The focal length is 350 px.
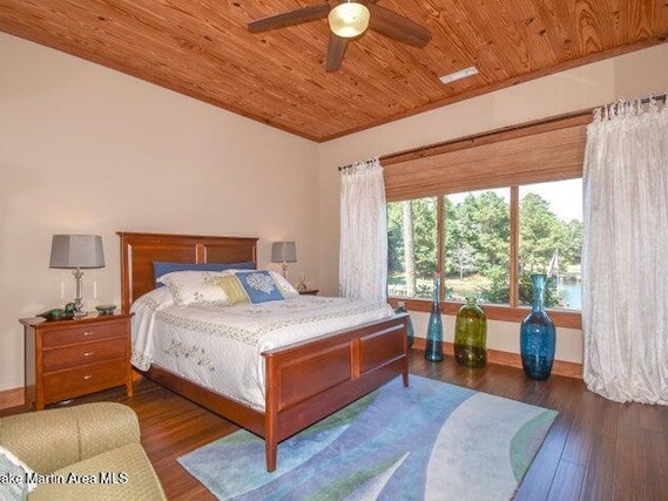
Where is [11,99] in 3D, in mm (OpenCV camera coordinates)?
(-2559, -1199, 2669)

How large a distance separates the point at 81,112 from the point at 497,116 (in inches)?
159

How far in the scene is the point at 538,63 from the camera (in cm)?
332

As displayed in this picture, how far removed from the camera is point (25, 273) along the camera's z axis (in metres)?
2.74

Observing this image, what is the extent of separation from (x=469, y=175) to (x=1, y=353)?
461 centimetres

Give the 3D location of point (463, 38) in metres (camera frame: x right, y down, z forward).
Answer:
(1.03, -1.71, 2.87)

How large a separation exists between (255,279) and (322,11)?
7.18ft

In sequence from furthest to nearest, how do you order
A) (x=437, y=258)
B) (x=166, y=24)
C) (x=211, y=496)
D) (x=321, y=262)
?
(x=321, y=262)
(x=437, y=258)
(x=166, y=24)
(x=211, y=496)

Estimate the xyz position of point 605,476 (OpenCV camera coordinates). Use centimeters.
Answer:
(143, 120, 193)

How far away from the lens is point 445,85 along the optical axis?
12.1 ft

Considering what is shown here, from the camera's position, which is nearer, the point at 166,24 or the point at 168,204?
the point at 166,24

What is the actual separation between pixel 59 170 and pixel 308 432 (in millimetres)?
2947

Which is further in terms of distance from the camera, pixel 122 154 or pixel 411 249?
pixel 411 249

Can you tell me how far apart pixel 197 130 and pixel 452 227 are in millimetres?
3169

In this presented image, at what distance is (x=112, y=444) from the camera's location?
50.1 inches

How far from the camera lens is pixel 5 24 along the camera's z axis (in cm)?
257

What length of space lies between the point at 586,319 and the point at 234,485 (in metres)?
3.11

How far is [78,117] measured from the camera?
9.90ft

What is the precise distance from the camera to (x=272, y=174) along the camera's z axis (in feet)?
15.7

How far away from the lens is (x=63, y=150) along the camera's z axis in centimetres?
293

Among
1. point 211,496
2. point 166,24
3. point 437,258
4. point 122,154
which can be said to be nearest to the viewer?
point 211,496

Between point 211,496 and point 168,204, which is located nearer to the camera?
point 211,496

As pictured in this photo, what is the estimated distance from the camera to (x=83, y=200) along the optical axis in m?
3.04
